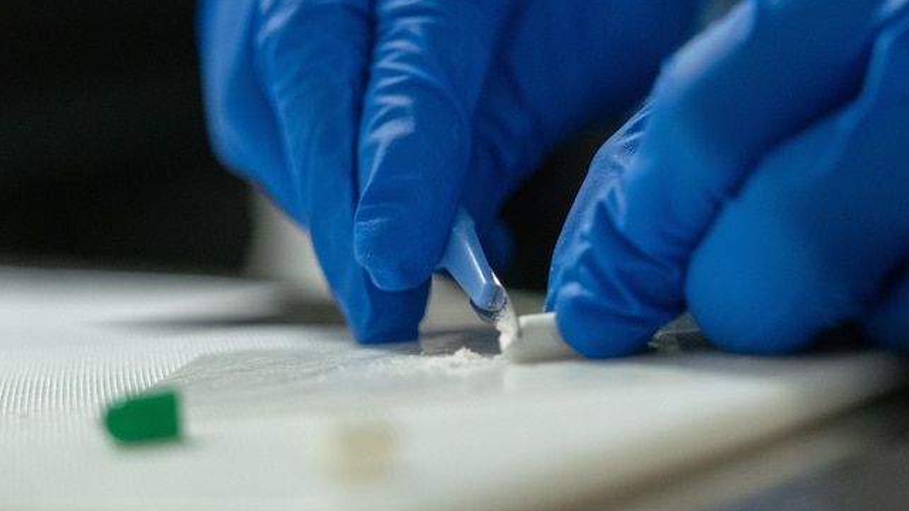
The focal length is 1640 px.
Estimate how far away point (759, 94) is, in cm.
23.8
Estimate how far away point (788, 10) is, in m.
0.24
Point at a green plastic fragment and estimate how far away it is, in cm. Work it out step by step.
Location: (145, 418)
Edge pixels: (104, 423), (179, 412)
Size in pixels = √((179 − 104)² + (423 − 412)²) = 76 px
Actual size ≈ 1.0 cm
Depth = focal length × actual size ÷ size in pixels = 1640 × 1.0 ÷ 76 = 21.6 cm
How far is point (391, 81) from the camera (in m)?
0.31
